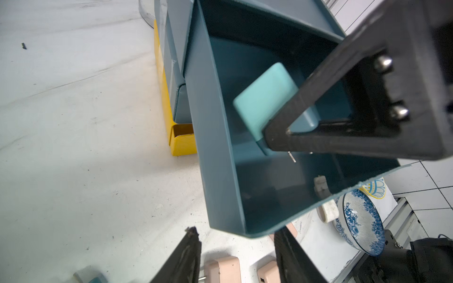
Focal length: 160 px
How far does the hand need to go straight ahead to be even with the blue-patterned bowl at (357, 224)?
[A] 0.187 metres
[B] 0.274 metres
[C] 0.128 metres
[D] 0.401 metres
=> A
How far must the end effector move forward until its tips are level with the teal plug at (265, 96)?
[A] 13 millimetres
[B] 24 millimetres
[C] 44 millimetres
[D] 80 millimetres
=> C
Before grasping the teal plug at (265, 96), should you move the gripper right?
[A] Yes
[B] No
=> A
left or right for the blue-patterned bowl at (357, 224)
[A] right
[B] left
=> A
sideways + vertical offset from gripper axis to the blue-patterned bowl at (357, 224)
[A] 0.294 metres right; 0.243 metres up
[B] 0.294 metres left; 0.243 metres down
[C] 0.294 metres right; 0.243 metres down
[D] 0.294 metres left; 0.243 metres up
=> C
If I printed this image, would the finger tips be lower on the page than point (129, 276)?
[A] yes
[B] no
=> B
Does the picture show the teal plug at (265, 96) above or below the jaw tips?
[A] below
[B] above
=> B
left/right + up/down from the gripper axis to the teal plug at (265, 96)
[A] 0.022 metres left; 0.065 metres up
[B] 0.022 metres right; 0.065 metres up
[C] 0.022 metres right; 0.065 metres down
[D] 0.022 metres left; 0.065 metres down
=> B
